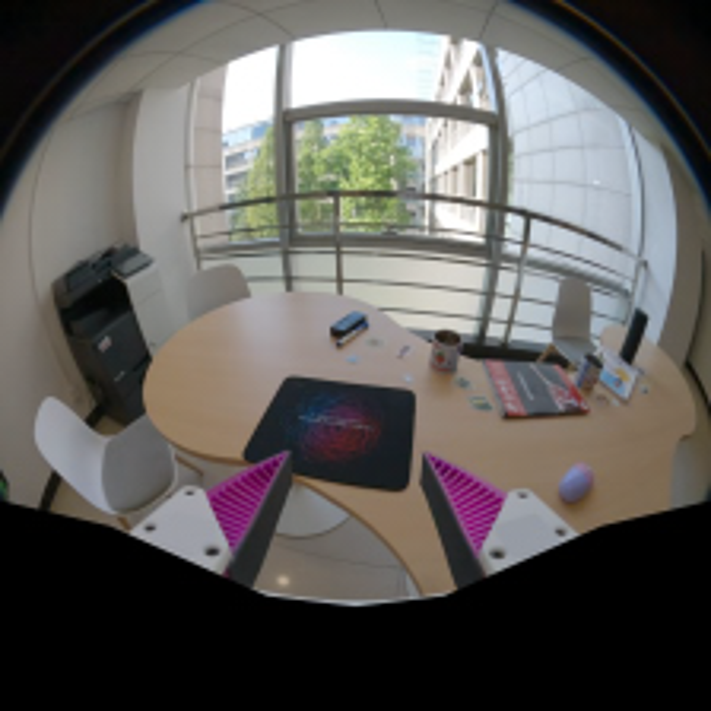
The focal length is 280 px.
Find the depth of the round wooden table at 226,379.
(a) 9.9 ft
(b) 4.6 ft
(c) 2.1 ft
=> c
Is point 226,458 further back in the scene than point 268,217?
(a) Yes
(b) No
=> b
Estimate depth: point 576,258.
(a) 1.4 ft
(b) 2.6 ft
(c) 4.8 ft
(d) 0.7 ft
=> c
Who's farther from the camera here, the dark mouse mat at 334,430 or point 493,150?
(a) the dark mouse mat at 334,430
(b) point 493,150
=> b
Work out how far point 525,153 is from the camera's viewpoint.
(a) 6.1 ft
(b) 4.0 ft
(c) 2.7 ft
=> b
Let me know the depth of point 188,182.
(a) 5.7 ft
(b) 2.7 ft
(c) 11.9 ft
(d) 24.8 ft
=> a
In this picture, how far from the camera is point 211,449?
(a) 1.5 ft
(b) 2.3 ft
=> a
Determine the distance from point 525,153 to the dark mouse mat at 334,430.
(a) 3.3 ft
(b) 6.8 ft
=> b
